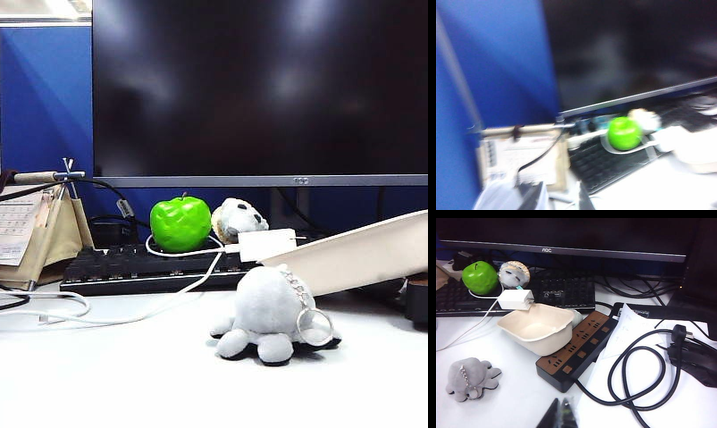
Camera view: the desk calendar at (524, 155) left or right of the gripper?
Left.

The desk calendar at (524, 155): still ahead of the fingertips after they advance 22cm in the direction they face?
Yes.

